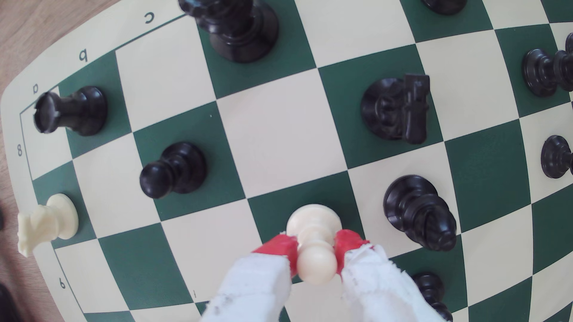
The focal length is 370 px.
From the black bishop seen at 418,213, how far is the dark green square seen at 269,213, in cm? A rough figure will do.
5 cm
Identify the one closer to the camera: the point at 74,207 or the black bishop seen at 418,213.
the black bishop seen at 418,213
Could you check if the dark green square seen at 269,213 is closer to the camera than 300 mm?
yes
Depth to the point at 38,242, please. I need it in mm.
113 mm
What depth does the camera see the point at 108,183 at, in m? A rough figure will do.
0.13 m
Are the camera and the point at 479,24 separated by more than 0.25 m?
no
